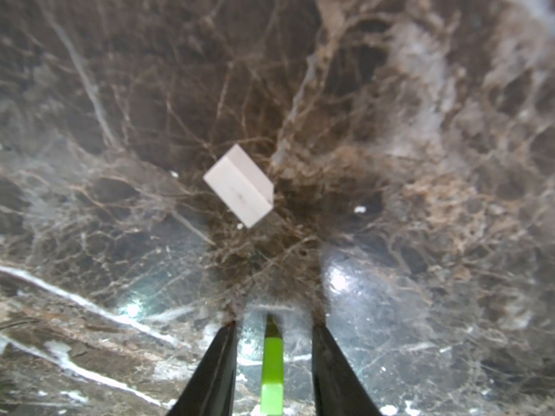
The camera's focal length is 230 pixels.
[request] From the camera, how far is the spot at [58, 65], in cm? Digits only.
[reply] 5.9
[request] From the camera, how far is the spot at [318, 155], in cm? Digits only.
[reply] 6.8
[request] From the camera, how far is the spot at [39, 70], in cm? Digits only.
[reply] 6.0
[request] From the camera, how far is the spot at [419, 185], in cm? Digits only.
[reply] 7.2
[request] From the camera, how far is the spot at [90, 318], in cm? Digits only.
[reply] 9.3
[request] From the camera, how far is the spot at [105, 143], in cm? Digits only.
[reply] 6.7
